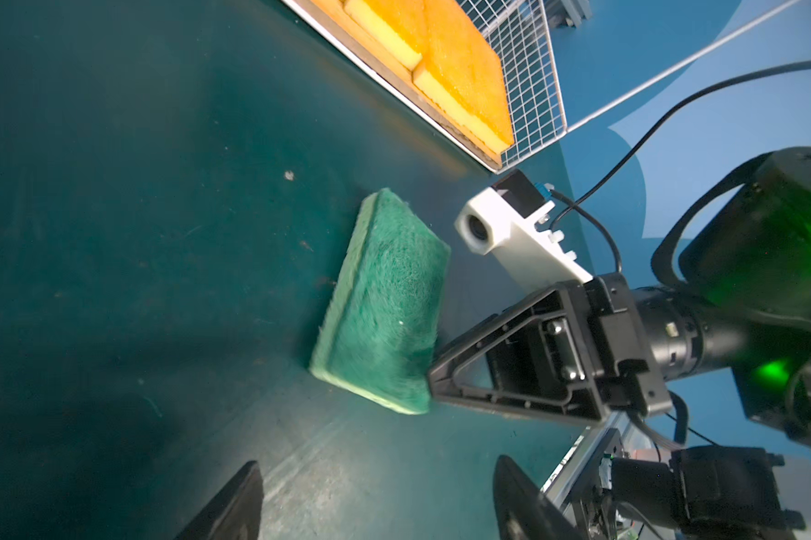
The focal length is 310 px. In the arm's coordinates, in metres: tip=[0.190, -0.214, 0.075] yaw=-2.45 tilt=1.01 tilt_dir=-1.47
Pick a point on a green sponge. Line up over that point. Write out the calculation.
Green sponge: pixel (373, 350)
Spot straight below the gripper: (286, 431)
Offset right in the picture ≈ 0.037 m
Offset up in the picture ≈ 0.035 m
Picture right, in the arm's axes = (cos(yaw), sin(yaw)) = (cos(-2.45), sin(-2.45)) = (-0.770, -0.638)
Picture up, in the arm's axes = (-sin(yaw), cos(yaw)) = (0.638, -0.770)
Move = offset right × picture right + offset up × picture up = 0.037 × (-0.770, -0.638) + 0.035 × (0.638, -0.770) = (-0.006, -0.051) m
Goal = tip + move = (0.190, -0.214) + (-0.006, -0.051) = (0.184, -0.265) m
Length of the move = √((-0.006)² + (-0.051)²) = 0.051 m
Lined up to begin with (within 0.02 m)? 0.051 ≥ 0.02, so no
